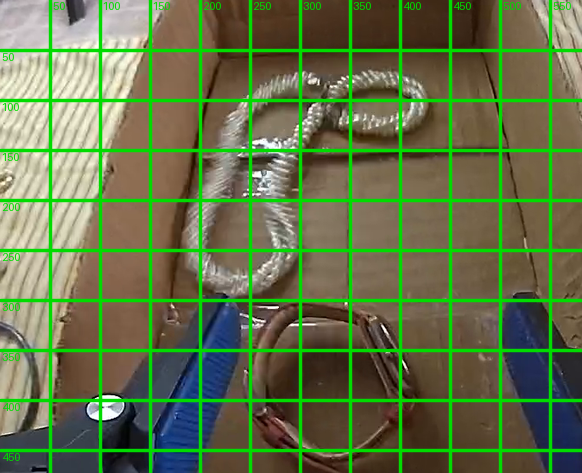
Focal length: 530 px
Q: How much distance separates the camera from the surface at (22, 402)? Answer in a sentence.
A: Its depth is about 21.6 cm.
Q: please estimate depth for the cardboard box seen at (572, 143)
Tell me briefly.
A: Maybe 17.3 cm.
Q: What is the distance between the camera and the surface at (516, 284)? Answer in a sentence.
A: The depth is 20.2 cm.
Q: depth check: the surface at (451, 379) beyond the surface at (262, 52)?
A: No
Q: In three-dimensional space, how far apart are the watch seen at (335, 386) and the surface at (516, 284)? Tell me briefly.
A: Approximately 8.3 cm.
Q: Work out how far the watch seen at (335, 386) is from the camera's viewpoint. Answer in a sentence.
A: The watch seen at (335, 386) sits about 19.2 cm away.
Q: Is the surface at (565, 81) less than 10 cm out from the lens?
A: No
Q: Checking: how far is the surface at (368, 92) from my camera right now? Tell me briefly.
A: Around 26.4 cm.
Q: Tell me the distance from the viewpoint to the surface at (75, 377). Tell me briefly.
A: About 15.8 cm from the camera.
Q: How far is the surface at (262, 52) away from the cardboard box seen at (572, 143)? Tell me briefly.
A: Somewhere around 18.6 cm.
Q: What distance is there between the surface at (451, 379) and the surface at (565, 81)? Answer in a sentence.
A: That's roughly 12.1 cm.
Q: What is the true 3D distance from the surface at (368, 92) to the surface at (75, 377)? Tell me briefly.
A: approx 19.4 cm
